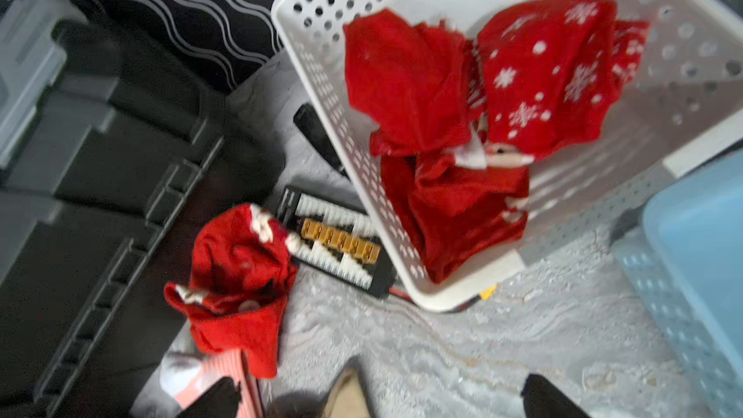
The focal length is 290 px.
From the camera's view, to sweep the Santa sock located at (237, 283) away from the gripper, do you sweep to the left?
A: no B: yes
B
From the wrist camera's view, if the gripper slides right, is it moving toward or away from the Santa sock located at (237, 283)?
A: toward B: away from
B
